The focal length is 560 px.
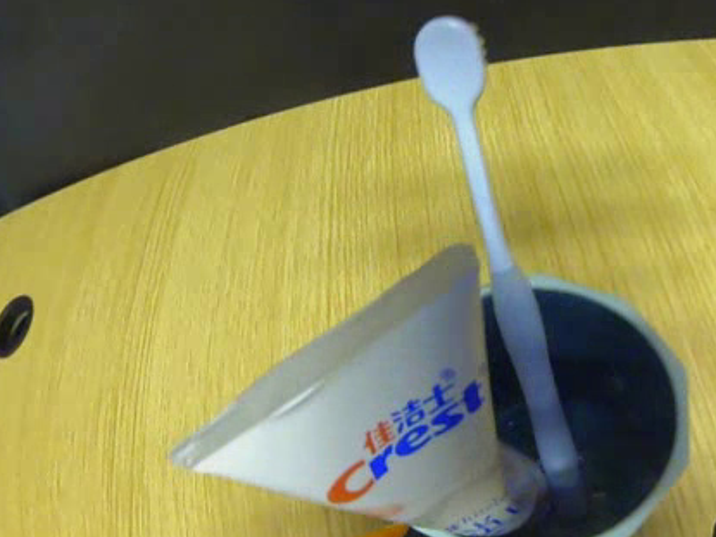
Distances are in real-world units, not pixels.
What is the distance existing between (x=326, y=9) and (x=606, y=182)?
20.9 cm

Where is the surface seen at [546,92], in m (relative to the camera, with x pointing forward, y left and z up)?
(0.353, -0.123, 0.143)

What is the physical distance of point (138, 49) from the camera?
0.322m

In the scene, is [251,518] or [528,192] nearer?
[251,518]

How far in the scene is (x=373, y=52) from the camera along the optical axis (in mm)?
337

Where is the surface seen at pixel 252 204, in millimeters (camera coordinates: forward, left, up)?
(378, 75, 49)

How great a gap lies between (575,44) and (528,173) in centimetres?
11.8

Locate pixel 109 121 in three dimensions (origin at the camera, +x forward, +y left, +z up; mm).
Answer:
(382, 201, 123)

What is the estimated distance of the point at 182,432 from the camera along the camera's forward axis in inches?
11.74

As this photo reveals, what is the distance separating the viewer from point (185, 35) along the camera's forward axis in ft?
1.036

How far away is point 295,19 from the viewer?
0.310 metres

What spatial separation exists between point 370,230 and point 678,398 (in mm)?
230

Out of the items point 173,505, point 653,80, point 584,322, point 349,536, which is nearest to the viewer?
point 584,322

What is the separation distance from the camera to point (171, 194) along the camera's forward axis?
0.419m

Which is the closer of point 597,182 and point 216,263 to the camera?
point 597,182

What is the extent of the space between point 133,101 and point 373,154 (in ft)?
0.616

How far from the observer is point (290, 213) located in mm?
361

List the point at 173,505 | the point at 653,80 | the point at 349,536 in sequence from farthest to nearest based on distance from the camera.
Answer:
the point at 653,80 > the point at 173,505 > the point at 349,536

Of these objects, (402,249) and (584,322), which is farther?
(402,249)

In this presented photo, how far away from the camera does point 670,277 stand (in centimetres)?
24.9

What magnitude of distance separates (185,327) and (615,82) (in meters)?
0.344

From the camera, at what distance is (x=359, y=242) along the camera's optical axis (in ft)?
1.075

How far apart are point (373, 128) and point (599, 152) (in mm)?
158
